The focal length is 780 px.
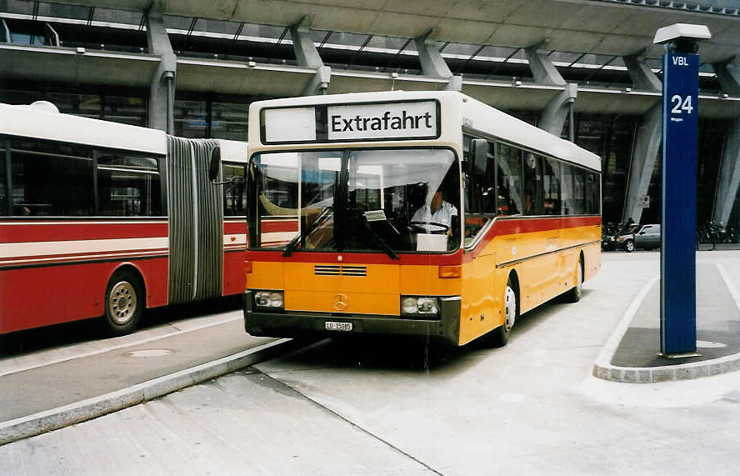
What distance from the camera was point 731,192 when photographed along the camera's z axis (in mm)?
44826

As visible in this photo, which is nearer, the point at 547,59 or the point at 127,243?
the point at 127,243

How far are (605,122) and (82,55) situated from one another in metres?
29.4

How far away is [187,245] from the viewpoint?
1263cm

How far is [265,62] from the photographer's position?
31985 mm

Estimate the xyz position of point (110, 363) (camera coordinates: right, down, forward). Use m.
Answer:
(-2.87, 1.38, 8.61)

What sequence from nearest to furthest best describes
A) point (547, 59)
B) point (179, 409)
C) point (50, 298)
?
point (179, 409), point (50, 298), point (547, 59)

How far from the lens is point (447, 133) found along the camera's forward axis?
26.4 feet

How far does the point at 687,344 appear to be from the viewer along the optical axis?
27.8ft

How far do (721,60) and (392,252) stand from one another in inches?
775

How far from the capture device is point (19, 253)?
30.5 ft

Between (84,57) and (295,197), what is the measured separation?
2030 cm

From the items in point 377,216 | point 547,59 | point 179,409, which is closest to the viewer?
point 179,409

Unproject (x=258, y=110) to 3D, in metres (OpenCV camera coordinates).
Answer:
(-1.26, -1.44, 8.81)

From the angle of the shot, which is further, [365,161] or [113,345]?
[113,345]

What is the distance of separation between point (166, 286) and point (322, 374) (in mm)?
4709

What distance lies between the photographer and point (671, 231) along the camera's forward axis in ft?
26.9

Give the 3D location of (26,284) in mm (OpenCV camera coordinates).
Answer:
(-4148, 563, 9402)

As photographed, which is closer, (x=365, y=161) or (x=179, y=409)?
(x=179, y=409)

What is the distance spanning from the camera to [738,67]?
7.01m

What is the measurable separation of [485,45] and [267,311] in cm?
2980

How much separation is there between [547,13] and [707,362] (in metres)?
28.3

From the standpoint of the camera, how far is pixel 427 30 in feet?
109
